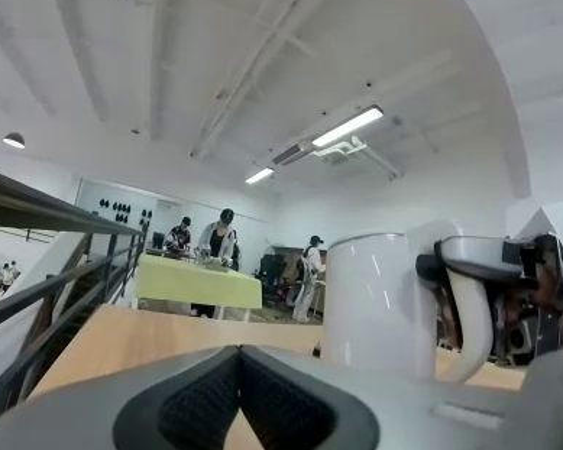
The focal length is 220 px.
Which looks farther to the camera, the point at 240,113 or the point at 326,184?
the point at 326,184

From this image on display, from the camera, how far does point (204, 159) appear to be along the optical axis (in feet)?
20.034

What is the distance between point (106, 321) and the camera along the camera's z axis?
1.341 ft

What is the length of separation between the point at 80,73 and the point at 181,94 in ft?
6.817

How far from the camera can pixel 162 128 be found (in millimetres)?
4860

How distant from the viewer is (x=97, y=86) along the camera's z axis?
3.158 m

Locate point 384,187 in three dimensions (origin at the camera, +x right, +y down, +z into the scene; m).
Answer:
(2.015, -0.742, 4.202)

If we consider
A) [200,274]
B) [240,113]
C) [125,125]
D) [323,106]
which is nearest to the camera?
[200,274]

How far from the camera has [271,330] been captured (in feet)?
2.474

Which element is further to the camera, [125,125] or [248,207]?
[248,207]

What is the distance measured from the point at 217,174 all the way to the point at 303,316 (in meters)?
4.633

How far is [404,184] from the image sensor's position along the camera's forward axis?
386.0cm

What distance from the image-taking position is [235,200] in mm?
6575

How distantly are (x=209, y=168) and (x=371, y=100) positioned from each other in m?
4.754

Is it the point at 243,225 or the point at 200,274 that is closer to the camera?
the point at 200,274

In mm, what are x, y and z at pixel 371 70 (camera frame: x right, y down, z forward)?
(1246, -2039, 2577)

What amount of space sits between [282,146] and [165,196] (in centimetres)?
345.7

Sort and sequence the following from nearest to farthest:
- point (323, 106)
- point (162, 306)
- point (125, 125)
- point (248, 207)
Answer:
point (162, 306) → point (323, 106) → point (125, 125) → point (248, 207)

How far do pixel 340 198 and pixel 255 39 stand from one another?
3.599 metres

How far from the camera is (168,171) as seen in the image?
18.365 feet

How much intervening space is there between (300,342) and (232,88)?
360.0cm

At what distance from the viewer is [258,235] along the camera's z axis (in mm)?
6919

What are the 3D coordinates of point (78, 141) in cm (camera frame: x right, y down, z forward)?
(-521.7, -239.7, 411.3)
